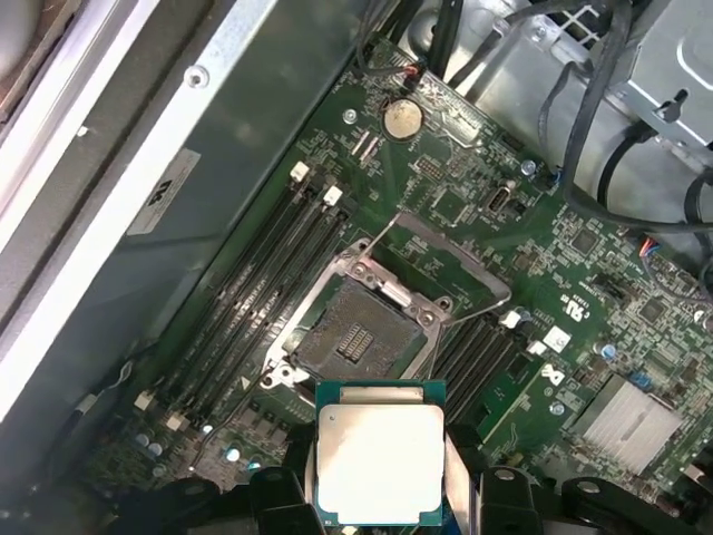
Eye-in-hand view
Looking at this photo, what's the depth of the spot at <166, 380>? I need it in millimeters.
Its depth is about 249 mm.

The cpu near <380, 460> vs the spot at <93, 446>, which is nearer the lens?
Looks like the cpu near <380, 460>.

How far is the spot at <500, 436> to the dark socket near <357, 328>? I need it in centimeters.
They're about 11.0 cm apart.

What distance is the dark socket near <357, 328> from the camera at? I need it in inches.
It's roughly 9.8 in from the lens.

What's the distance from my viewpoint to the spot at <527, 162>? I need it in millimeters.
I'd estimate 241 mm.

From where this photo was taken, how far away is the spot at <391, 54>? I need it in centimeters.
I'd estimate 23.4 cm.

